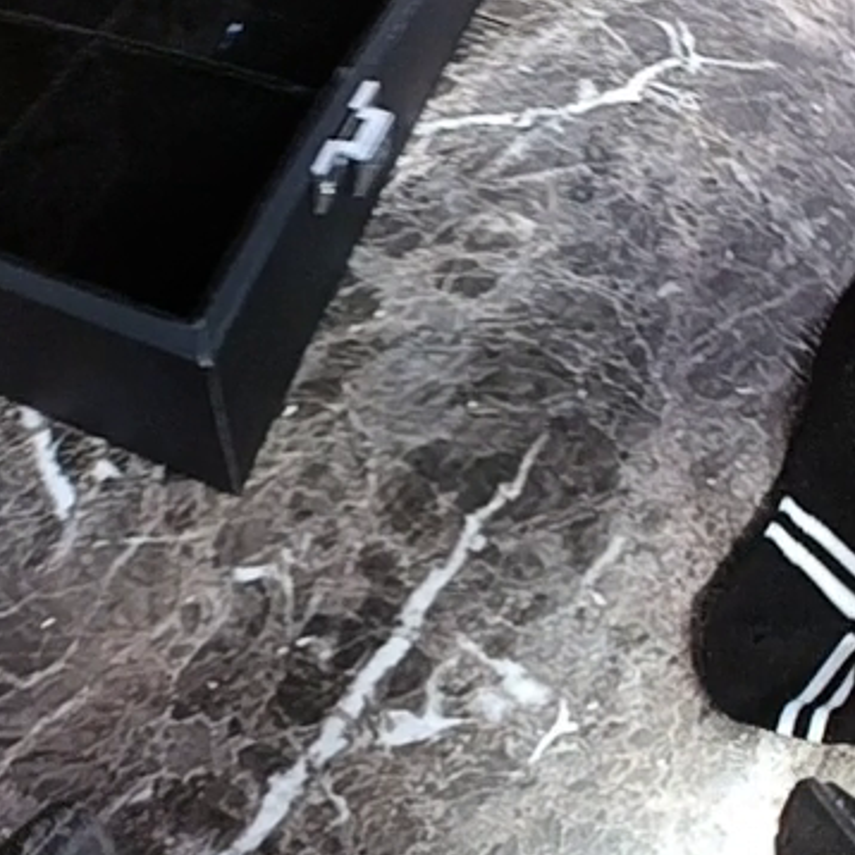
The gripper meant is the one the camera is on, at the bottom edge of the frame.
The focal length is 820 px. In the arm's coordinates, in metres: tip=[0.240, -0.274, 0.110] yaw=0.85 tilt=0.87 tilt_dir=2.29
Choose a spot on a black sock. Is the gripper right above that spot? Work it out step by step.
Black sock: pixel (839, 567)
Where the gripper would land: (381, 817)
Offset right in the picture ~ 0.134 m
Offset up in the picture ~ 0.062 m
Picture right, in the arm's axes = (cos(yaw), sin(yaw)) = (cos(0.85), sin(0.85)) = (0.660, 0.751)
Picture up, in the arm's axes = (-sin(yaw), cos(yaw)) = (-0.751, 0.660)
Move = offset right * picture right + offset up * picture up = 0.134 * (0.660, 0.751) + 0.062 * (-0.751, 0.660) = (0.042, 0.142) m
Goal = tip + move = (0.240, -0.274) + (0.042, 0.142) = (0.282, -0.132) m
Length of the move = sqrt(0.042**2 + 0.142**2) = 0.148 m
Lined up (within 0.02 m)? 0.148 >= 0.02, so no
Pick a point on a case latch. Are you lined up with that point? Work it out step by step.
Case latch: pixel (357, 151)
Where the gripper would land: (381, 817)
Offset right in the picture ~ -0.014 m
Offset up in the picture ~ 0.130 m
Picture right, in the arm's axes = (cos(yaw), sin(yaw)) = (cos(0.85), sin(0.85)) = (0.660, 0.751)
Picture up, in the arm's axes = (-sin(yaw), cos(yaw)) = (-0.751, 0.660)
Move = offset right * picture right + offset up * picture up = -0.014 * (0.660, 0.751) + 0.130 * (-0.751, 0.660) = (-0.107, 0.075) m
Goal = tip + move = (0.240, -0.274) + (-0.107, 0.075) = (0.133, -0.199) m
Length of the move = sqrt((-0.107)**2 + 0.075**2) = 0.131 m
Lined up (within 0.02 m)? 0.131 >= 0.02, so no
